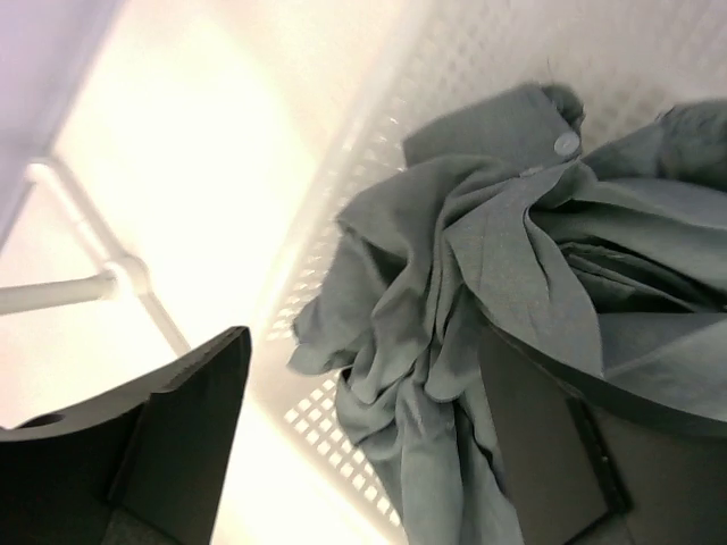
Compare the point at (317, 271) with the container at (375, 125): which one is closer to the camera? Answer: the container at (375, 125)
Compare the cloth at (364, 341) with the shirt at (500, 261): which one is closer to the camera? Answer: the shirt
Compare the point at (144, 35) with the point at (576, 325): which one is closer to the camera? Answer: the point at (576, 325)
Compare the point at (307, 173) with the point at (595, 443): which one is closer to the camera? Answer: the point at (595, 443)
Compare the point at (35, 50) with the point at (356, 424): which one is closer to the camera? Answer: the point at (356, 424)
What's the length of the vector from the container at (375, 125) to the shirt at (500, 261)? Answer: approximately 4.0 inches
If you measured straight from the point at (35, 50) to the cloth at (364, 341) with a ruler, what would you get? Answer: approximately 19.0 inches
